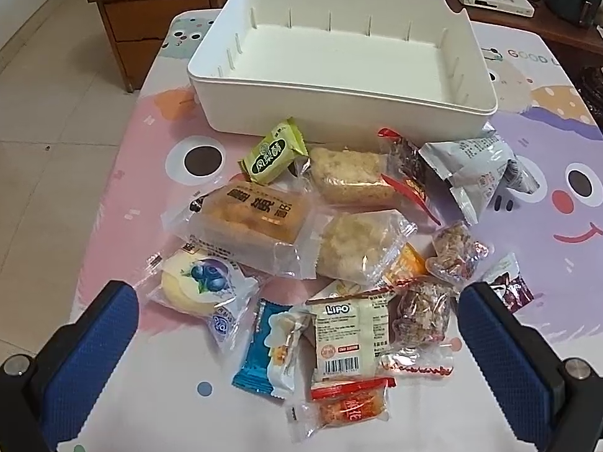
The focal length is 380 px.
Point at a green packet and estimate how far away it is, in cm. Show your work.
Location: (275, 157)
Edges: (244, 173), (301, 134)
Apparent size = sqrt((301 - 244)^2 + (173 - 134)^2) = 69 px
Physical size: about 7.0 cm
Distance from the camera = focal length * physical size / apparent size = 380 * 7.0 / 69 = 38.6 cm
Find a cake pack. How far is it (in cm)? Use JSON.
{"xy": [250, 219], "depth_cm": 29.4}
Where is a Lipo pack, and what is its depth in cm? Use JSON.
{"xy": [346, 334], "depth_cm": 26.7}
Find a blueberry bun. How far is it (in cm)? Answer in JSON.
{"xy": [203, 284], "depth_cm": 28.7}
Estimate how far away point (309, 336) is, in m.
0.283
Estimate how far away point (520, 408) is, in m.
0.065
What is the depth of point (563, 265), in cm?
32.0
